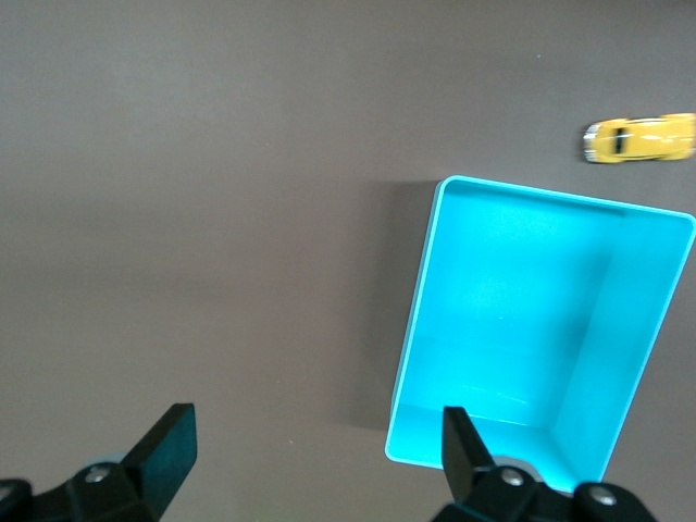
1. The turquoise bin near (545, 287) right of the gripper? True or false?
true
2. What's the depth of the turquoise bin in this frame, in inches?
20.1 in
